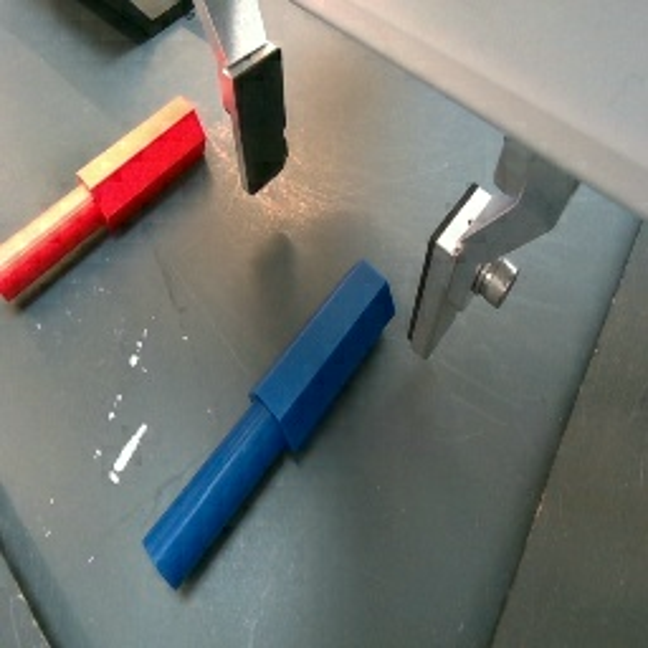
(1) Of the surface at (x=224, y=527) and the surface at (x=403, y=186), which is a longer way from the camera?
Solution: the surface at (x=403, y=186)
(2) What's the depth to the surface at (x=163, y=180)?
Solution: 18.4cm
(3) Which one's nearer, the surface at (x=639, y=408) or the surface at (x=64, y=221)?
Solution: the surface at (x=639, y=408)
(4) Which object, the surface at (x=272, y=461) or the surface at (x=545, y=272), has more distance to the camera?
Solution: the surface at (x=545, y=272)
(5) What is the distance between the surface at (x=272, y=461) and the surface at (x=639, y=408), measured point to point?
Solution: 11.4cm
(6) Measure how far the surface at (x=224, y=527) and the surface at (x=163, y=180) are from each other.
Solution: 12.2cm
